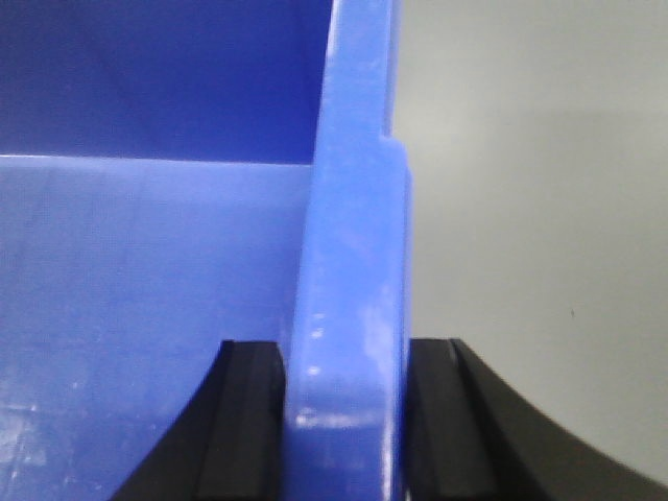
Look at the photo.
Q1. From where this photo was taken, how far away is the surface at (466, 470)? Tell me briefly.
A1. I'd say 0.078 metres.

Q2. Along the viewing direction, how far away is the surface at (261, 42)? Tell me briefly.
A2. 0.226 metres, roughly.

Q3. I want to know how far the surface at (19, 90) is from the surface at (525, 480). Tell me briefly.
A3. approx 0.318 metres

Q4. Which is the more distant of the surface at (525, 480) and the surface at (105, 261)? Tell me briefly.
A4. The surface at (105, 261) is further.

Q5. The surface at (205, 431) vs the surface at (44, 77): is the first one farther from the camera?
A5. no

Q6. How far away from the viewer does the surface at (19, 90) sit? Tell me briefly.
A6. 0.288 metres, roughly.

